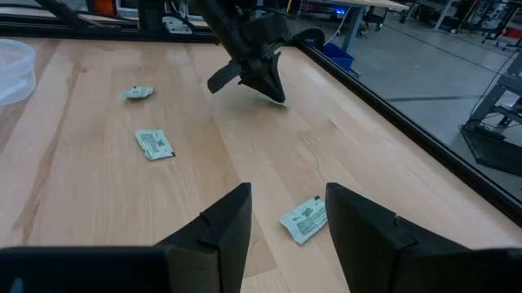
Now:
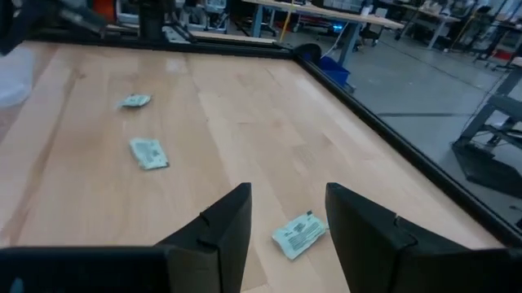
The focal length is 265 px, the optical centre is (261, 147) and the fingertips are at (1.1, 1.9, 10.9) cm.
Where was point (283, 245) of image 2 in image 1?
[291, 230]
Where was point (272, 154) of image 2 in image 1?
[277, 140]
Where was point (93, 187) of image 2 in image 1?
[101, 179]
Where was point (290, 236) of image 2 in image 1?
[299, 221]
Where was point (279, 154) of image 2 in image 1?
[284, 140]
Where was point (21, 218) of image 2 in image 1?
[32, 211]
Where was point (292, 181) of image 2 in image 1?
[298, 166]
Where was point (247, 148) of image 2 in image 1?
[252, 136]
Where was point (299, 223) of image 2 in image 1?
[307, 208]
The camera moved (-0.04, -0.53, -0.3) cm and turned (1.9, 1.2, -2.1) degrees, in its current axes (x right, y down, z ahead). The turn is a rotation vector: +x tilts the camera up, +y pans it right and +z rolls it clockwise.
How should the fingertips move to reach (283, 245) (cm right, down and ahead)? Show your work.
Match in image 1: (291, 230)
Lens distortion: small
With the camera's turn undone = (291, 230) rotated by (-1.9, -1.2, 2.1) degrees = (282, 241)
Disparity in y = 241 - 245 = -4 px, too small to triangulate
Depth by eye ~ 25.2 cm
Right of the camera = (x - centre x) * depth / focal length = (283 - 261) * 25.2 / 265 = 2.1 cm
Down from the camera = (y - centre y) * depth / focal length = (245 - 147) * 25.2 / 265 = 9.3 cm
From the fingertips = (right, down, depth) - fingertips = (2.1, 9.3, 25.2) - (1.1, 1.9, 10.9) = (1.0, 7.4, 14.3) cm
Between the fingers? no
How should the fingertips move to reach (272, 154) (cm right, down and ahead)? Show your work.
Match in image 1: (277, 140)
Lens distortion: small
With the camera's turn undone = (277, 140) rotated by (-1.9, -1.2, 2.1) degrees = (272, 149)
Disparity in y = 149 - 154 = -5 px, too small to triangulate
Depth by eye ~ 37.1 cm
Right of the camera = (x - centre x) * depth / focal length = (272 - 261) * 37.1 / 265 = 1.5 cm
Down from the camera = (y - centre y) * depth / focal length = (154 - 147) * 37.1 / 265 = 1.0 cm
From the fingertips = (right, down, depth) - fingertips = (1.5, 1.0, 37.1) - (1.1, 1.9, 10.9) = (0.4, -0.9, 26.2) cm
Between the fingers? no
